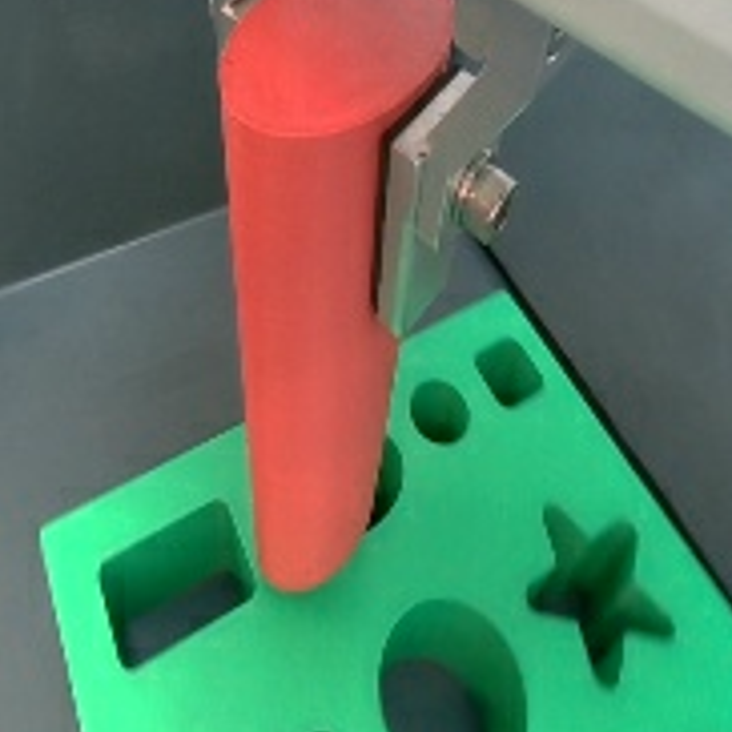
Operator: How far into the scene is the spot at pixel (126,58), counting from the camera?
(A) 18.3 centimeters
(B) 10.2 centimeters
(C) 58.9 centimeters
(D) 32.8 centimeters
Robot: (D) 32.8 centimeters
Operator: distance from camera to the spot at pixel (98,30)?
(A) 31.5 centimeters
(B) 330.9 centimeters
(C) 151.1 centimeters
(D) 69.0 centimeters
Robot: (A) 31.5 centimeters
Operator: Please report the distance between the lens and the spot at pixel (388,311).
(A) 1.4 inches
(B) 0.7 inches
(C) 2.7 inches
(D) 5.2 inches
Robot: (D) 5.2 inches
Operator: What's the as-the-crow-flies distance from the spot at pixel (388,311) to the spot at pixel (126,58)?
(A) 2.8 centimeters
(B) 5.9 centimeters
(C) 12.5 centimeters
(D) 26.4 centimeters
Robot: (D) 26.4 centimeters
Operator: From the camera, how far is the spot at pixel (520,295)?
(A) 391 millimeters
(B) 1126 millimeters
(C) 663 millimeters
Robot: (A) 391 millimeters
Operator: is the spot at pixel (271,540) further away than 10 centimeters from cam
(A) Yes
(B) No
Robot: (A) Yes
